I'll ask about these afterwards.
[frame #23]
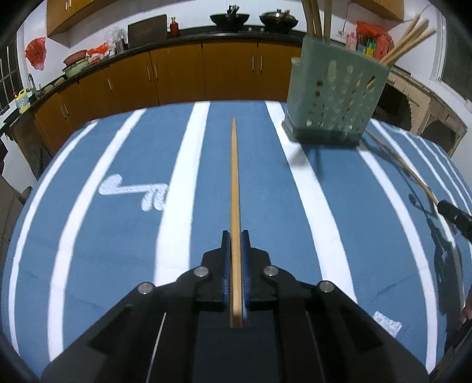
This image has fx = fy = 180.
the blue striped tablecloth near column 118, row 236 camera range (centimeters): 14
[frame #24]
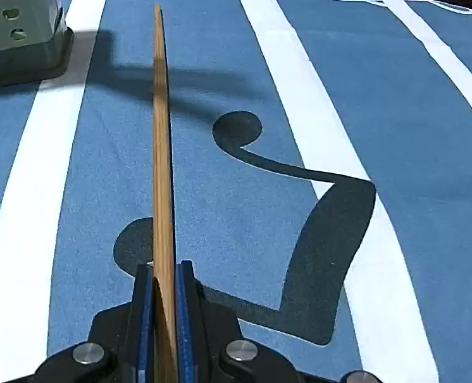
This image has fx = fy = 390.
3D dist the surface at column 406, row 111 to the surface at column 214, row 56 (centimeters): 12
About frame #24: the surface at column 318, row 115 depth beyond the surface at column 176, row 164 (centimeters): 3
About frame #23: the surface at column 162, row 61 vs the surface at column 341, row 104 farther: surface at column 162, row 61
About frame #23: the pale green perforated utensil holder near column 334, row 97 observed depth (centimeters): 18
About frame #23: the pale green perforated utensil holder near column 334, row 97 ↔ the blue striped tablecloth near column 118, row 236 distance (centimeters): 28
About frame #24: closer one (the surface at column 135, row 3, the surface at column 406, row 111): surface at column 406, row 111
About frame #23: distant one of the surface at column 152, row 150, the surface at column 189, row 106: surface at column 189, row 106
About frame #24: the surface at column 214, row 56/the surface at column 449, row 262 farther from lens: surface at column 214, row 56
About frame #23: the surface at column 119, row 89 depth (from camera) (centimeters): 107
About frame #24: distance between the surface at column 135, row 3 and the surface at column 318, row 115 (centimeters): 17
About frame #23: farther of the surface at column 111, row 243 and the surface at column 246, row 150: surface at column 246, row 150
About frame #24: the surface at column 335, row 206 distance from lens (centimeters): 16
